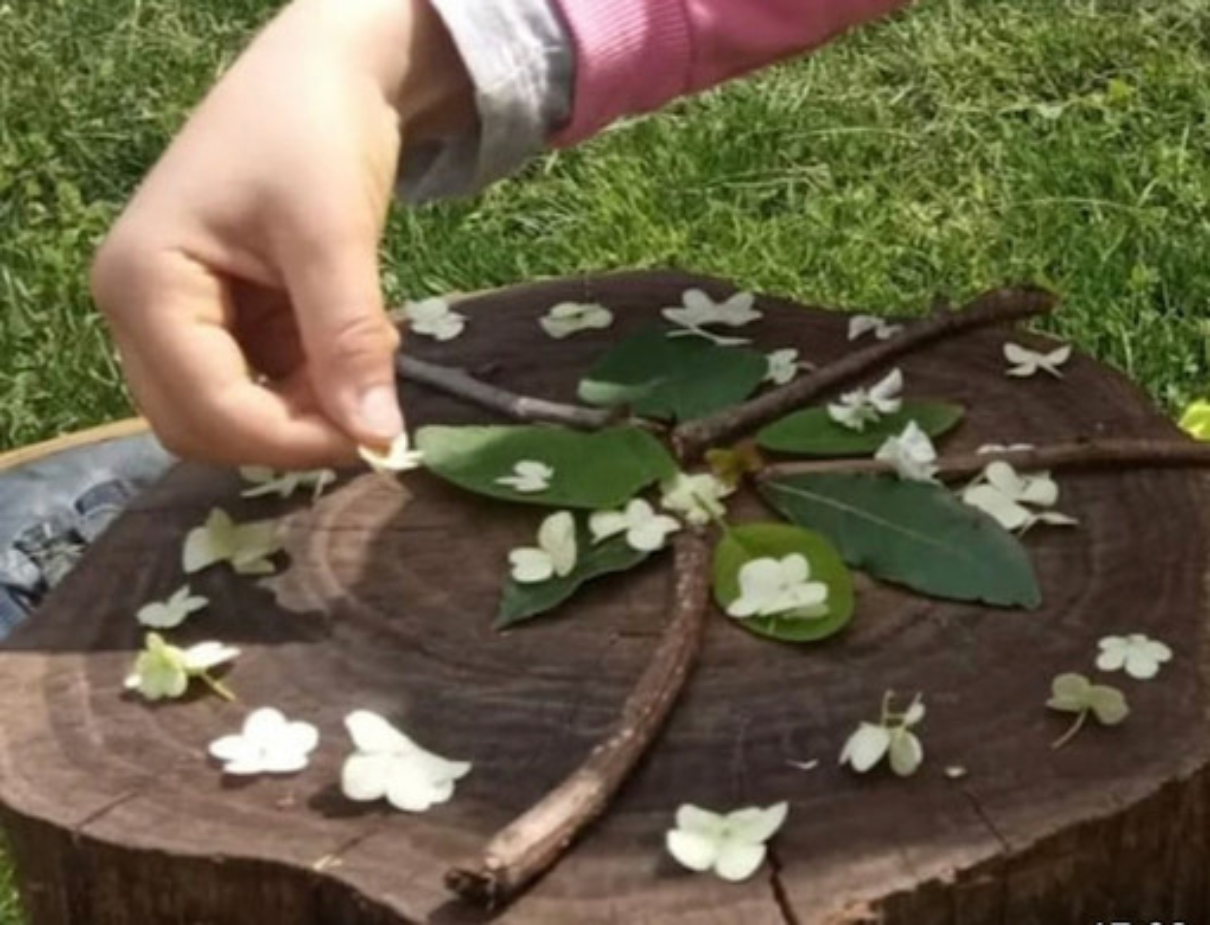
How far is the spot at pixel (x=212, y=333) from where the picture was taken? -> The distance from the camera to the spot at pixel (x=212, y=333) is 85.7 centimeters.
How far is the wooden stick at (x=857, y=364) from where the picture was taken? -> The distance from the camera to the wooden stick at (x=857, y=364) is 99.6 centimeters.
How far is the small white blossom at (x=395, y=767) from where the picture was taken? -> The distance from the camera to the small white blossom at (x=395, y=767) is 84.8 centimeters.
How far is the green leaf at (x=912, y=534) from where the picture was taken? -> The distance from the camera to the green leaf at (x=912, y=534) is 91.3 centimeters.
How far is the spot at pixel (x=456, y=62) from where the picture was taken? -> The distance from the camera to the spot at pixel (x=456, y=62) is 92.3 centimeters.
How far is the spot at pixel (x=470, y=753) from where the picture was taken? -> The distance from the camera to the spot at pixel (x=470, y=753) is 85.8 centimeters.
